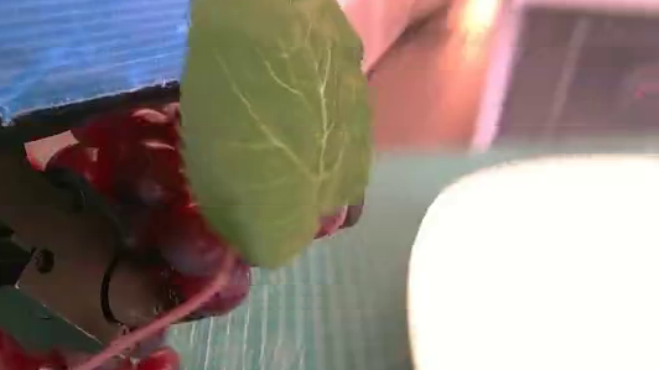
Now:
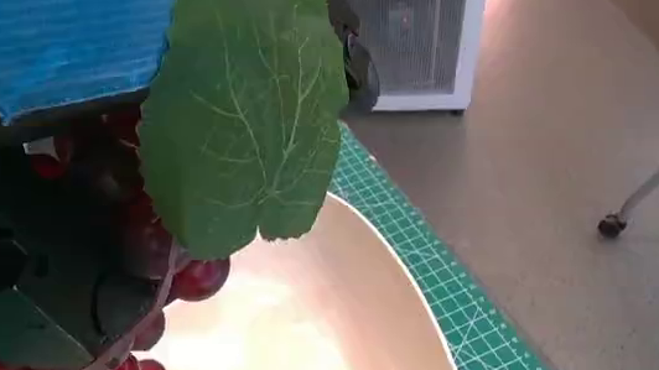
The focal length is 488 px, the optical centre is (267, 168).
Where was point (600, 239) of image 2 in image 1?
out of view
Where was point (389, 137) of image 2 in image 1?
hidden
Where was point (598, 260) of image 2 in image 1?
out of view
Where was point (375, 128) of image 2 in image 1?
hidden
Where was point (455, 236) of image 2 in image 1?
out of view
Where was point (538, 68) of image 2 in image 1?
out of view
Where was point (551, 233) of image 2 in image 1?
out of view
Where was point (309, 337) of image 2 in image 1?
out of view
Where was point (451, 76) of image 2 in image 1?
out of view
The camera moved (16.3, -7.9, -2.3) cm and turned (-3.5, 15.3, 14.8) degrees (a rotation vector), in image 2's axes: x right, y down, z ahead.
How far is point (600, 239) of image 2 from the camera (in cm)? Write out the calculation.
Same point in image 1: out of view, so can't triangulate
Estimated depth ≈ 129.9 cm
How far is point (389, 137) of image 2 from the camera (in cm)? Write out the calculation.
Same point in image 1: hidden, so can't triangulate
Estimated depth ≈ 174.0 cm
